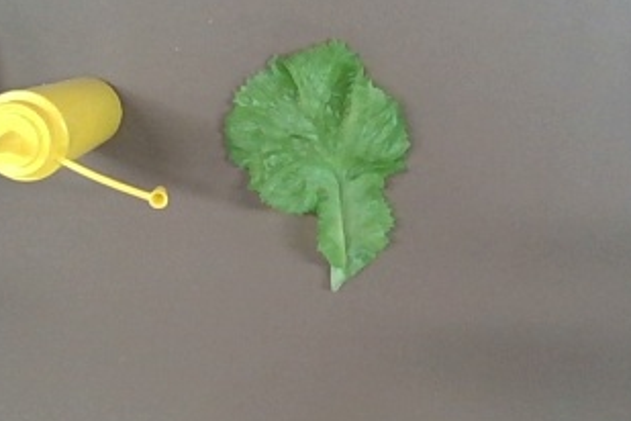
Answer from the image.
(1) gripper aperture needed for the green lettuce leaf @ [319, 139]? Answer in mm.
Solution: Just about 109 mm.
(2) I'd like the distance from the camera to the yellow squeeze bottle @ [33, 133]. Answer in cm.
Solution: 39.9 cm or so.
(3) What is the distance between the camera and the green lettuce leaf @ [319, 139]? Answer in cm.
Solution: Somewhere near 53.1 cm.
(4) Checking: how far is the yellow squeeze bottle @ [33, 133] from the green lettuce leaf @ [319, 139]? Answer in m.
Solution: Looks like 0.198 m.
